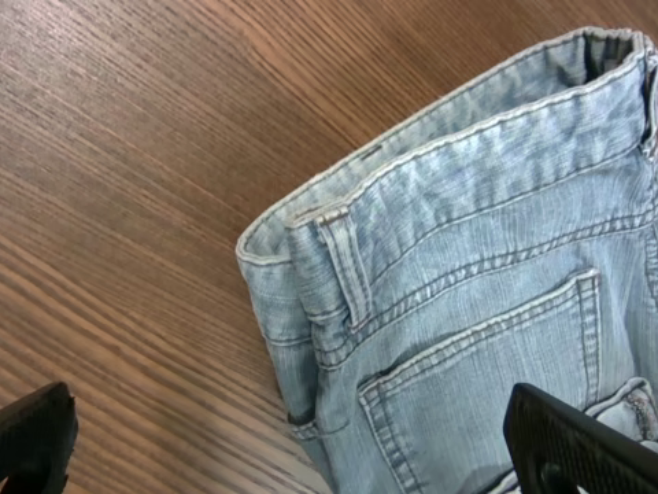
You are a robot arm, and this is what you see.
What's the distance to the spot at pixel (383,305) from the camera position? No need to be exact. Say it as you would aloud.
Two hundred two millimetres
Depth comparison between the spot at pixel (529,269) and the spot at pixel (170,172): which is farther?
The spot at pixel (529,269)
Give the depth of the spot at pixel (92,159) relative to the camera. No need to be exact. Say it as you would aloud.
One hundred seventy-eight millimetres
Find the depth of the spot at pixel (84,201). No need to be exact. Say it as you would aloud.
One hundred eighty millimetres
How far is the spot at pixel (529,269) from the spot at pixel (92,159)? No need to be exact. Say it as you would aloud.
Two hundred ten millimetres
Give the depth of the spot at pixel (594,98) relative to the camera. No need to be exact. Say it as you would aloud.
One hundred ninety-two millimetres
Depth estimate for the spot at pixel (122,50), please. No need to be exact. Say it as you would aloud.
One hundred seventy-four millimetres
